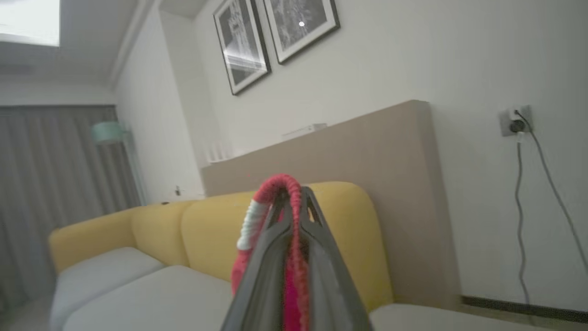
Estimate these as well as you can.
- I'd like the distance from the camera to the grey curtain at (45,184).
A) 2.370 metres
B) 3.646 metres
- A
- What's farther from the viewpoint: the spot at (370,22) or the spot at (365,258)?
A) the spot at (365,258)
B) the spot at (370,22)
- B
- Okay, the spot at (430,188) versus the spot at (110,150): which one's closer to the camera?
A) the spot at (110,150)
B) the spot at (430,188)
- B
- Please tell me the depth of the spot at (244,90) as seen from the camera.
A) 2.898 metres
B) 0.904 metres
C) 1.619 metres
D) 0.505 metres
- C
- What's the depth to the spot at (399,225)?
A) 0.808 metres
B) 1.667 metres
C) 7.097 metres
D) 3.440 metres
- A
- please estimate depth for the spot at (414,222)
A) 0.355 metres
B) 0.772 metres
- B
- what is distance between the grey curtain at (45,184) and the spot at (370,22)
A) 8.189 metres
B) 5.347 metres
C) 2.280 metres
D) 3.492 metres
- D
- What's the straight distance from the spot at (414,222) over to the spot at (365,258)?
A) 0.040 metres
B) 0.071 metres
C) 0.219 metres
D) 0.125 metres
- C
